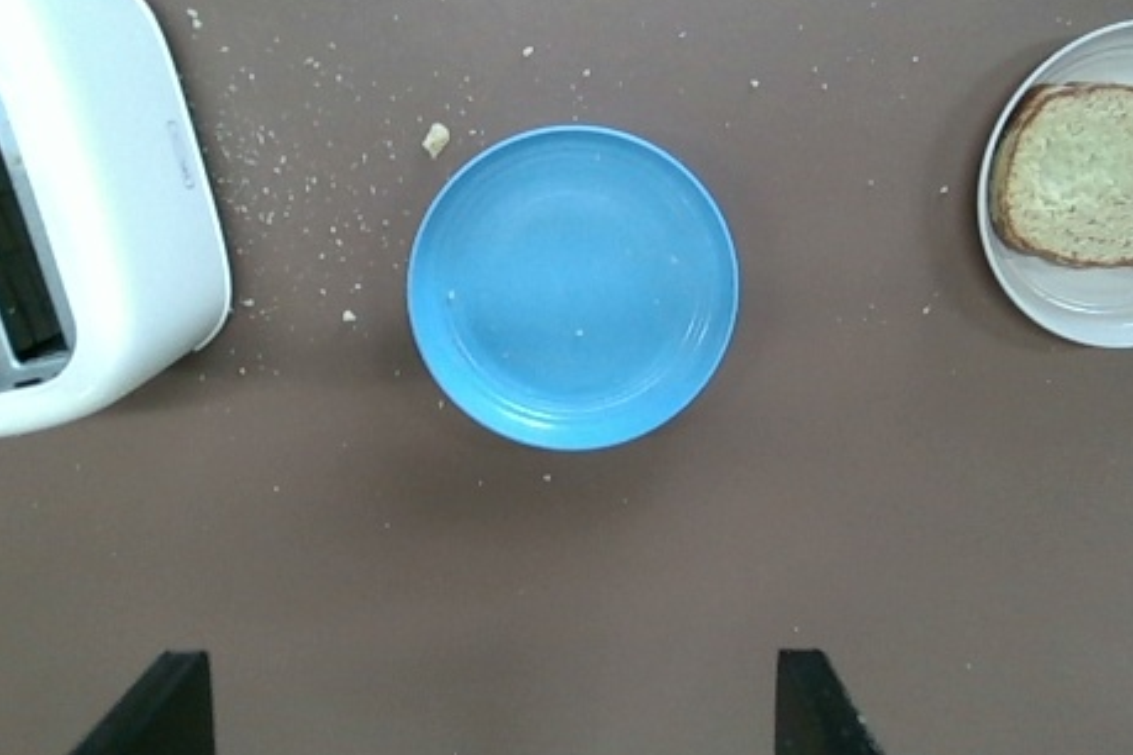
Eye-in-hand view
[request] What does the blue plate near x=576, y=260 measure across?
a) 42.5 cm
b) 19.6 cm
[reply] b) 19.6 cm
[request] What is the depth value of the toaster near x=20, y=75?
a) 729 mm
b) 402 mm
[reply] b) 402 mm
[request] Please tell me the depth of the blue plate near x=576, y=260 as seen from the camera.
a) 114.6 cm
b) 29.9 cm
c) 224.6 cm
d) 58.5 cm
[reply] d) 58.5 cm
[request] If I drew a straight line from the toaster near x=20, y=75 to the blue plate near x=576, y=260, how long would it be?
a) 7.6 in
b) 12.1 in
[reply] b) 12.1 in
